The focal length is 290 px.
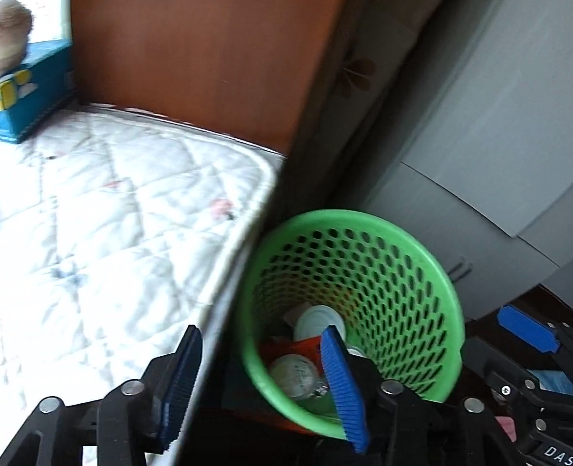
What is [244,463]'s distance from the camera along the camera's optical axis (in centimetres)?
54.6

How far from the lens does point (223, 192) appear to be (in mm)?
259

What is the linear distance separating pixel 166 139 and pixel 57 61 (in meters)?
0.199

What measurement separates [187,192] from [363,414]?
22.9 cm

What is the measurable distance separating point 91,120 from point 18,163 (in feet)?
0.341

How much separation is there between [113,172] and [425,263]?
378mm

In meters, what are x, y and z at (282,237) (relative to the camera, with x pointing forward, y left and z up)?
(0.337, 0.005, -0.006)

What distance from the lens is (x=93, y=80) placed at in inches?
10.71

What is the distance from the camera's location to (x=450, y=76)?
384 mm

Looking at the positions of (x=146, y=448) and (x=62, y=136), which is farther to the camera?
(x=62, y=136)

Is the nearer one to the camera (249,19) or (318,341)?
(249,19)

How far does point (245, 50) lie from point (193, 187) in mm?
140

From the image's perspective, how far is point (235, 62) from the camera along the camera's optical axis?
0.804 feet

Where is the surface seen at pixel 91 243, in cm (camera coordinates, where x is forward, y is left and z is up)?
(19.7, 15.5, -0.6)

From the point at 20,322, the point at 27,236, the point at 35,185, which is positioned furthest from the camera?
the point at 35,185

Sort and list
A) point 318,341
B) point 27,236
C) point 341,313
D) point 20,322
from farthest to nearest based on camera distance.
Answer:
point 341,313
point 318,341
point 27,236
point 20,322

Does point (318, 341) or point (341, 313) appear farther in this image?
point (341, 313)

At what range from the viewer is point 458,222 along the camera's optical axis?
604mm

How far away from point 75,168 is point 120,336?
184 mm

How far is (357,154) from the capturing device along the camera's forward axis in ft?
2.376

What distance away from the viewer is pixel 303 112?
27.8 cm

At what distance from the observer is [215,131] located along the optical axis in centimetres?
31.4

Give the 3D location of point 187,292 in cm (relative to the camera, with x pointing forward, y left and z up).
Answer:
(19.9, 7.1, -4.2)
